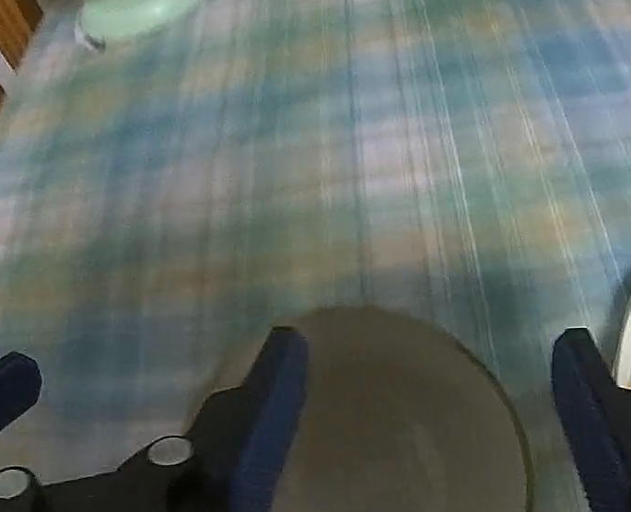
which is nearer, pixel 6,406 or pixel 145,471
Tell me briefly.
Pixel 145,471, it seems.
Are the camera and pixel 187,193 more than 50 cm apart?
No
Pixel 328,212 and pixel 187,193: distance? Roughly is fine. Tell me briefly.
About 10 cm.
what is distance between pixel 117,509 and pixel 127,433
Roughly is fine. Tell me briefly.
approx 24 cm
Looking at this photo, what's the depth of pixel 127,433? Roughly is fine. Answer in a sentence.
That's 29 cm.
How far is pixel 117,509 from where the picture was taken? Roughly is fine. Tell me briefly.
Somewhere near 7 cm.
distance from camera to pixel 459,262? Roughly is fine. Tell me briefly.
Roughly 29 cm.
